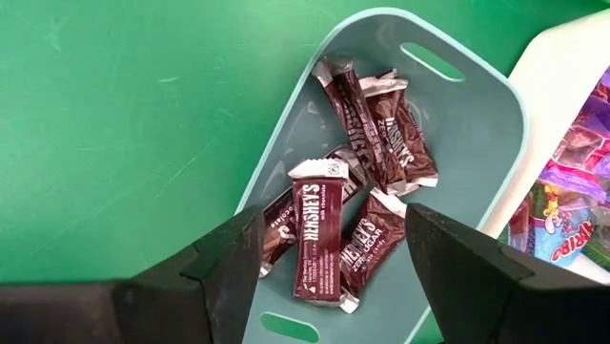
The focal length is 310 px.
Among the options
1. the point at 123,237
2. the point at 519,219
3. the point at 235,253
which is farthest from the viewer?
the point at 519,219

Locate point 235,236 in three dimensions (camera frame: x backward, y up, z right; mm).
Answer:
(-80, -17, -18)

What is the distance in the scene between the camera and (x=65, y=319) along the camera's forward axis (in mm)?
36

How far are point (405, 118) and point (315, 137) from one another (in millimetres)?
49

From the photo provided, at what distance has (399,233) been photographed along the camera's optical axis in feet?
0.581

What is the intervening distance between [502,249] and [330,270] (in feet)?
0.345

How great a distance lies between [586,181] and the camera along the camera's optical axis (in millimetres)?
156

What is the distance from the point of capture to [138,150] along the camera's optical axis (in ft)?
0.531

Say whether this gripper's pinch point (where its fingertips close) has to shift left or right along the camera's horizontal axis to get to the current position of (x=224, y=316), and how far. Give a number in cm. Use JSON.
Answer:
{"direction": "left", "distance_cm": 2.8}

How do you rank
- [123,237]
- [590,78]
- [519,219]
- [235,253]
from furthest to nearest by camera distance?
[519,219], [123,237], [590,78], [235,253]

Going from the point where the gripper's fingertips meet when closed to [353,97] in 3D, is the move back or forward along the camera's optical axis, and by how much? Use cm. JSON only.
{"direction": "forward", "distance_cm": 4.1}

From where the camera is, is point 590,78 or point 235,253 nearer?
point 235,253

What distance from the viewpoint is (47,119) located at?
5.92 inches

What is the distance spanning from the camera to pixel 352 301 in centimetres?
17.4

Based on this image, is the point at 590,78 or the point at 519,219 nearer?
the point at 590,78

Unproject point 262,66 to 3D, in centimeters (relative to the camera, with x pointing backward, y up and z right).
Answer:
(-16.4, 5.5, -2.2)

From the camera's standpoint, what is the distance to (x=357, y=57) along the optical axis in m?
0.152

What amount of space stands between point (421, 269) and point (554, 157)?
0.398 ft

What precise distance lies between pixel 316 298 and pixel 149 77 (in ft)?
0.471

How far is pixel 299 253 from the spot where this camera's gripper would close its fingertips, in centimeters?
6.3

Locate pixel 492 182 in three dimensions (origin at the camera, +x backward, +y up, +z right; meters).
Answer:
(-0.146, -0.005, 0.089)

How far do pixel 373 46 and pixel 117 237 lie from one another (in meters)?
0.165

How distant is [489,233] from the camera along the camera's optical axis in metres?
0.148

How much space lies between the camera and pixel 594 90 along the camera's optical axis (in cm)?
15.4

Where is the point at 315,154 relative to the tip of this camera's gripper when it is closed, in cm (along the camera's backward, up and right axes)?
(-6.9, 2.8, -0.3)

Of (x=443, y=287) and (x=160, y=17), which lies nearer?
(x=443, y=287)
